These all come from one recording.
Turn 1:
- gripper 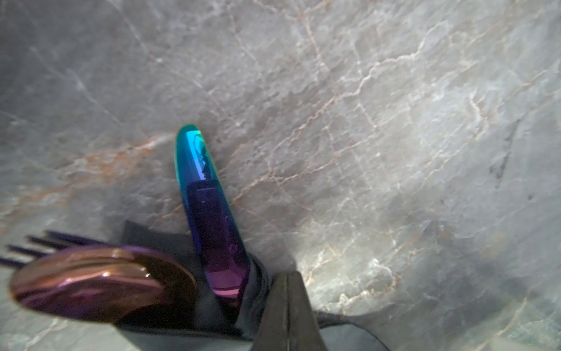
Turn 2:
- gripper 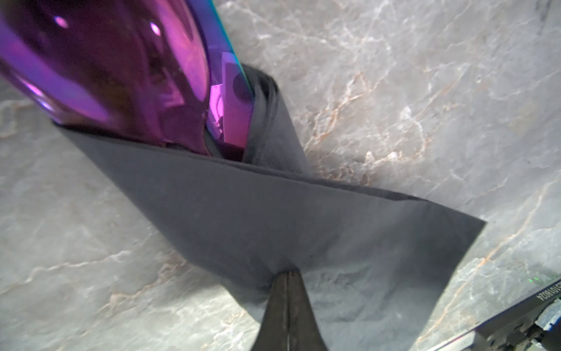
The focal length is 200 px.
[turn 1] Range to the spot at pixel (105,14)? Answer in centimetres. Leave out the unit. 5.6
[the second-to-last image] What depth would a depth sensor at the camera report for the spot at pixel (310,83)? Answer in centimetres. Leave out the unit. 7.3
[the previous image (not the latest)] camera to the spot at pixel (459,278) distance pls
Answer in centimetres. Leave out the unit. 12.7
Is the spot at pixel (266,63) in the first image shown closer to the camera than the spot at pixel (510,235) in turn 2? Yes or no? yes
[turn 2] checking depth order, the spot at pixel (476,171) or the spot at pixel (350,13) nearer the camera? spot at pixel (350,13)
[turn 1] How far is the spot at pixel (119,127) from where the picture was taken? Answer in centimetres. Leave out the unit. 6.5
